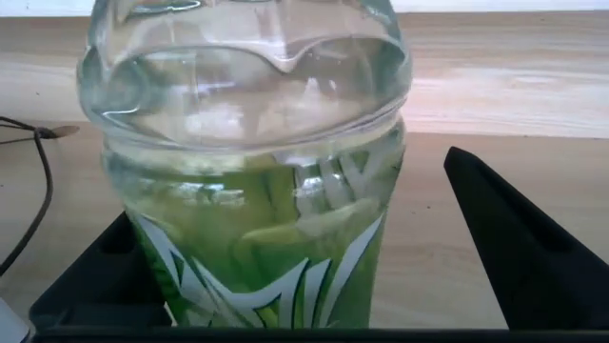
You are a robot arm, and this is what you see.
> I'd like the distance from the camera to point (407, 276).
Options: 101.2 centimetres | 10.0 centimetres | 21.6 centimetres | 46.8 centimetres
21.6 centimetres
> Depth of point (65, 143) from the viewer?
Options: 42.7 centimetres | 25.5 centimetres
42.7 centimetres
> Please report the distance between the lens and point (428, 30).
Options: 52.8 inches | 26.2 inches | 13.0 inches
13.0 inches
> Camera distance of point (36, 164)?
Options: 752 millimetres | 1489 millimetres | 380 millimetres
380 millimetres
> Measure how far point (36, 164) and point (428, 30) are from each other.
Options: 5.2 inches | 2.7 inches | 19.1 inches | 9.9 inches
19.1 inches
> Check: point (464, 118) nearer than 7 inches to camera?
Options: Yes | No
No
